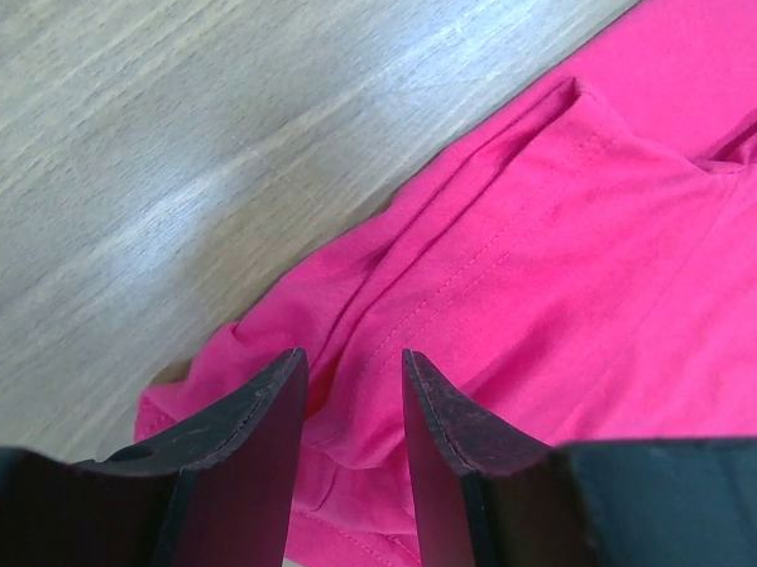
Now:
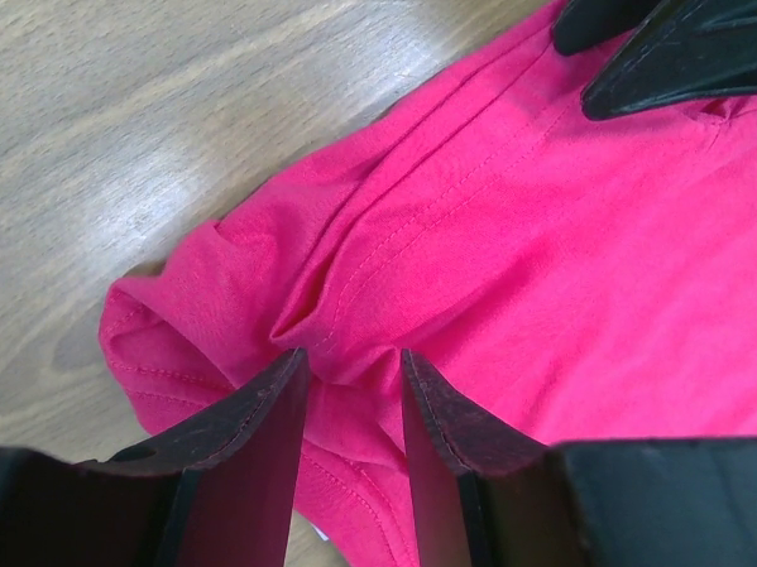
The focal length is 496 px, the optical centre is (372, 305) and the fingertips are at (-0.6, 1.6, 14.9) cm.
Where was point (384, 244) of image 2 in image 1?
[397, 330]
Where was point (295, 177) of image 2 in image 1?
[305, 274]
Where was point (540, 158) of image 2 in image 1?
[549, 229]
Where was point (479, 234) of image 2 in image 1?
[493, 309]
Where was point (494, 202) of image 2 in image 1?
[505, 277]
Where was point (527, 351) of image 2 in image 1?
[552, 419]
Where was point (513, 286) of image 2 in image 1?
[532, 357]
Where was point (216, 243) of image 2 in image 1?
[234, 346]
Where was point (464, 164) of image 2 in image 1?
[471, 245]
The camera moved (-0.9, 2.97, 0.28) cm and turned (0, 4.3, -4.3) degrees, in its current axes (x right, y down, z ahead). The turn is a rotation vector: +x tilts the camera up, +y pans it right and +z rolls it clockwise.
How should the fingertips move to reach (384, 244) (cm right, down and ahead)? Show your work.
Match in image 1: (397, 330)
Lens distortion: small
With the camera's turn undone = (397, 330) rotated by (0, -4.3, 4.3) degrees = (358, 330)
Shift in y = 330 − 244 = 86 px
Pixels from centre = 330 − 305 = 25 px
Depth = (focal length × move down − pixels from centre × move ahead) ÷ shift = (496 × 2.97 − 25 × 0.28) ÷ 86 = (1473.12 − 7) ÷ 86 = 1466.12 ÷ 86 = 17.0 cm
Right of the camera = (x − centre x) × depth ÷ focal length = (384 − 372) × 17.0 ÷ 496 = 0.4 cm
Down from the camera = (y − centre y) × depth ÷ focal length = (244 − 305) × 17.0 ÷ 496 = -2.1 cm
Offset = (right, down, depth) − fingertips = (0.4, -2.1, 17.0) − (-0.6, 1.6, 14.9) = (1.0, -3.7, 2.1) cm
Would the fingertips close on that exact spot? no
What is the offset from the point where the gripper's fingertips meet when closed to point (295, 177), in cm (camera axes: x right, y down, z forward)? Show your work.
Match in image 1: (305, 274)
Lens distortion: small
With the camera's turn undone = (305, 274) rotated by (0, -4.3, 4.3) degrees = (269, 267)
Shift in y = 267 − 177 = 90 px
Pixels from centre = 267 − 305 = -38 px
Depth = (focal length × move down − pixels from centre × move ahead) ÷ shift = (496 × 2.97 − (-38) × 0.28) ÷ 90 = (1473.12 − (-10.64)) ÷ 90 = 1483.76 ÷ 90 = 16.5 cm
Right of the camera = (x − centre x) × depth ÷ focal length = (295 − 372) × 16.5 ÷ 496 = -2.6 cm
Down from the camera = (y − centre y) × depth ÷ focal length = (177 − 305) × 16.5 ÷ 496 = -4.3 cm
Offset = (right, down, depth) − fingertips = (-2.6, -4.3, 16.5) − (-0.6, 1.6, 14.9) = (-2.0, -5.9, 1.6) cm
Would the fingertips close on that exact spot? no
